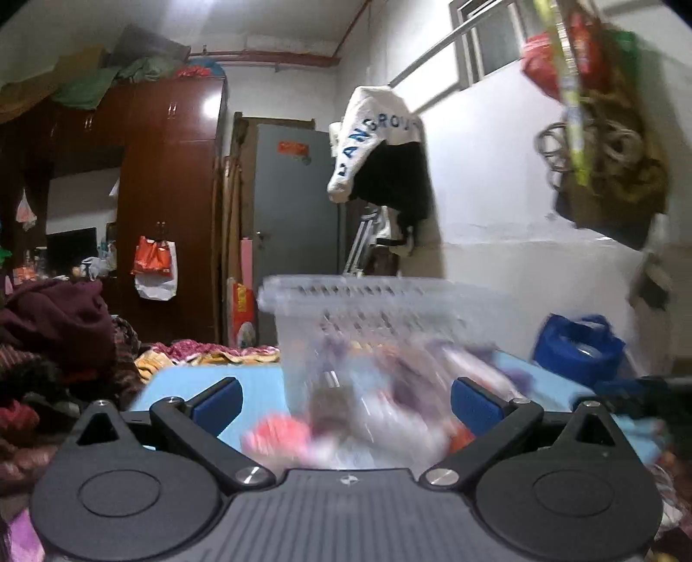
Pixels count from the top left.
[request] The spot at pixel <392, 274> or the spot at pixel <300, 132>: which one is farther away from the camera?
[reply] That's the spot at pixel <300, 132>.
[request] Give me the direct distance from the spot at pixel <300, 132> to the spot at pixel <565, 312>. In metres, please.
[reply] They're about 2.61 m apart.
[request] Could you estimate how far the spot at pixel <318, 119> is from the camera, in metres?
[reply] Maybe 2.78 m.
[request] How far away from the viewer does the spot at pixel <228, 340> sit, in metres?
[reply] Estimated at 2.50 m.
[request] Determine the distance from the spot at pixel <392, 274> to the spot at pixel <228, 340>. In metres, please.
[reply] Looks like 1.49 m.
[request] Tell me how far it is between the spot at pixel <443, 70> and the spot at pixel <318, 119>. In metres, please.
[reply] 1.90 m or so.
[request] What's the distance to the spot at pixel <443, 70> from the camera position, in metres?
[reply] Depth: 1.17 m.
